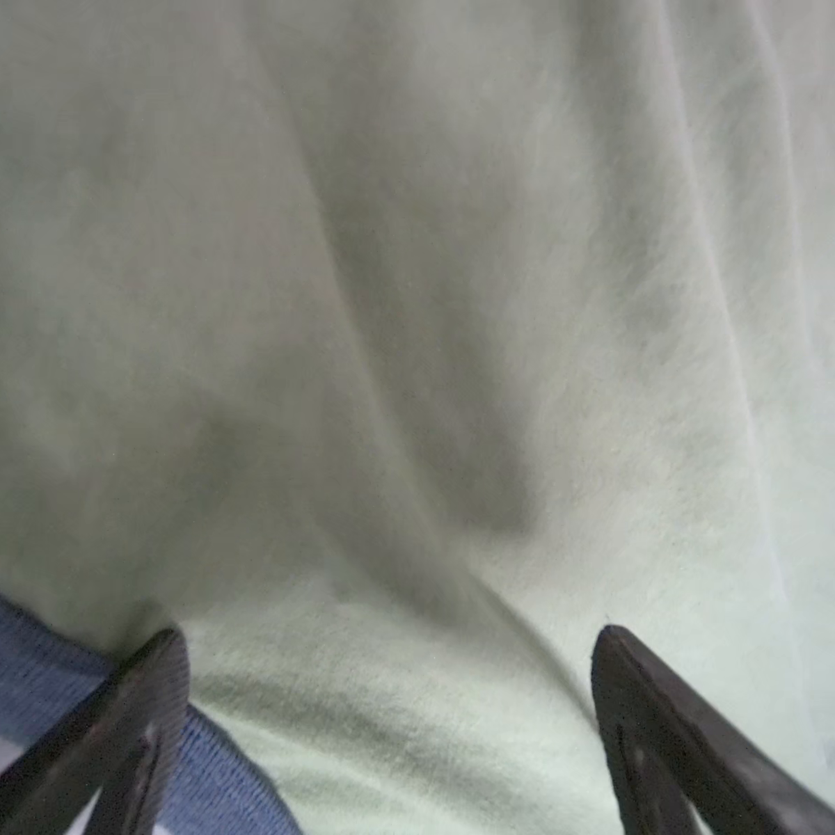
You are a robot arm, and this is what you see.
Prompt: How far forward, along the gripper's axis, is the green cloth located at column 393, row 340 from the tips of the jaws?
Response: ~3.2 centimetres

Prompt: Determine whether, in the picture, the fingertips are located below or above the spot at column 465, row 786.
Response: above

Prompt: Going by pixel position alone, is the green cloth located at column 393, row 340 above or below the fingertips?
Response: above

